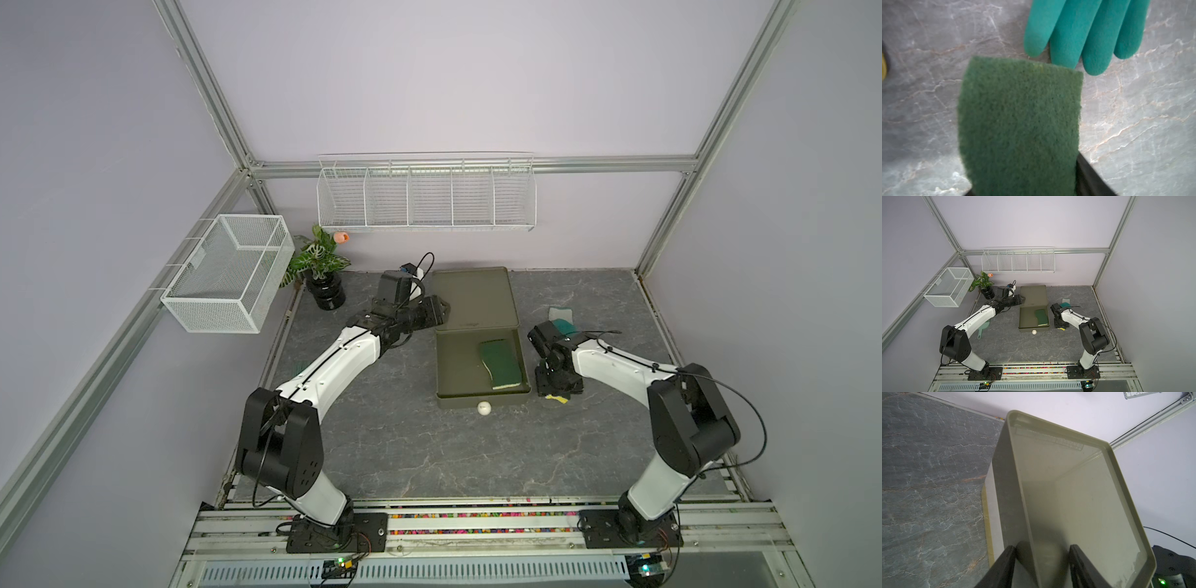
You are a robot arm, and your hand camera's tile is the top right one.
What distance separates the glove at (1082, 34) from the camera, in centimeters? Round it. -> Approximately 8 cm.
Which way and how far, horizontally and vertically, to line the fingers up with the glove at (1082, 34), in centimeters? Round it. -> 3 cm to the right and 9 cm up.
